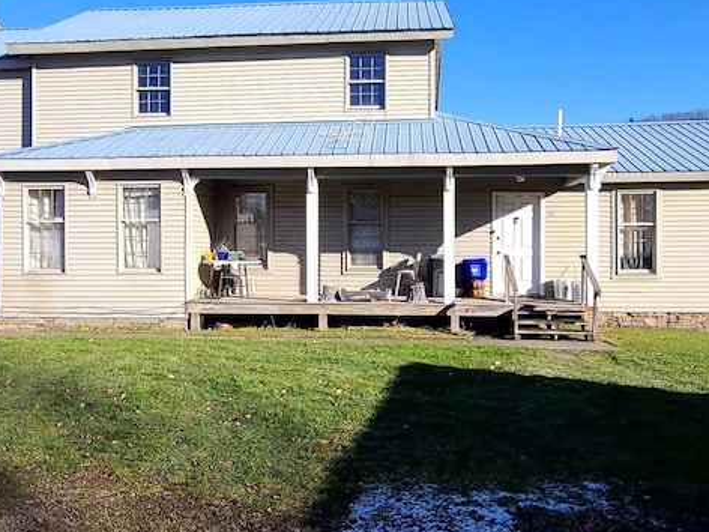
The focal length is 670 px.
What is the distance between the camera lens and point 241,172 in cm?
1295

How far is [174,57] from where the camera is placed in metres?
15.1

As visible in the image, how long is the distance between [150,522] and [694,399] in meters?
6.12

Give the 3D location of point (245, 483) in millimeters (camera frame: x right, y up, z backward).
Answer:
(-791, -1567, -4908)

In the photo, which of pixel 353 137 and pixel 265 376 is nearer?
pixel 265 376

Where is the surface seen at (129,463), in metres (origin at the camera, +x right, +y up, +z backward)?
(-1.76, -1.55, -5.28)

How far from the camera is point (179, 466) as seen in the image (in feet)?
17.1

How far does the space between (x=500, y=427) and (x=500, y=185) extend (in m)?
8.95

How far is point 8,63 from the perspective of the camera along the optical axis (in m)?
15.8

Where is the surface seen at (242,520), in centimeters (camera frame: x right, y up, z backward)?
(-71, -160, -427)

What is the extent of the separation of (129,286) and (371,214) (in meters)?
5.25

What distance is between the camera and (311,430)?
6164 millimetres

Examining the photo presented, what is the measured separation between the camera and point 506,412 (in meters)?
6.94

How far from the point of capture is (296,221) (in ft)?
48.1

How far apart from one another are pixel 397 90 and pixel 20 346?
909 centimetres

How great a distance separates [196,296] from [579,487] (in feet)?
32.1

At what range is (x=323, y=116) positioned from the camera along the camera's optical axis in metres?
14.9

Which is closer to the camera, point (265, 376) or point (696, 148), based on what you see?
point (265, 376)

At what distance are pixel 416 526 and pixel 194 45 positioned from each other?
42.7ft

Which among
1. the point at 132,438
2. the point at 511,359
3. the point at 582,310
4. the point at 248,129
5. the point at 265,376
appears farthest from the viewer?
the point at 248,129

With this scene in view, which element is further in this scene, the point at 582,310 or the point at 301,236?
the point at 301,236

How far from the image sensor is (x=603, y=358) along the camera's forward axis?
10328mm

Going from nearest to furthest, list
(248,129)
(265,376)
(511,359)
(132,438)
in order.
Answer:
(132,438), (265,376), (511,359), (248,129)
